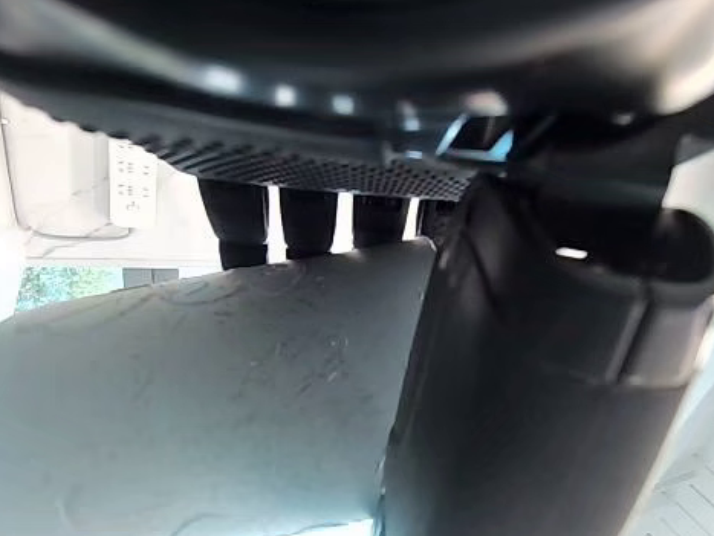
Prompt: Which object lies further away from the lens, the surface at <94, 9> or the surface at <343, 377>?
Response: The surface at <343, 377>

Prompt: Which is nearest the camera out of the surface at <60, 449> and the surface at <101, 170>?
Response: The surface at <60, 449>

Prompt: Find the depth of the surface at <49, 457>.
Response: Around 3.6 in

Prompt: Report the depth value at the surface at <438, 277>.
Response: Around 2.4 in

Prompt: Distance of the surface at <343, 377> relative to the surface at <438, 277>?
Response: Around 1.5 in

